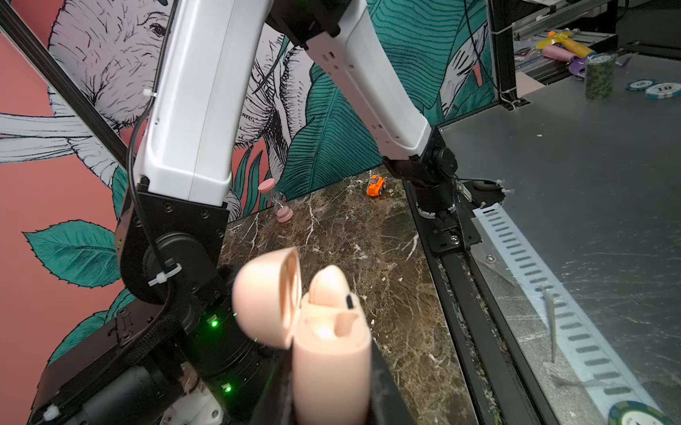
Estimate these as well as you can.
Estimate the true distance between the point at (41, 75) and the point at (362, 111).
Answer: 86.6 centimetres
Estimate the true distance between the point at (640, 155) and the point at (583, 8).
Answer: 77.1 centimetres
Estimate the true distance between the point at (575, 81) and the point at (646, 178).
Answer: 34.1 centimetres
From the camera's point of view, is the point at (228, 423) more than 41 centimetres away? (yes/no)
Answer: no
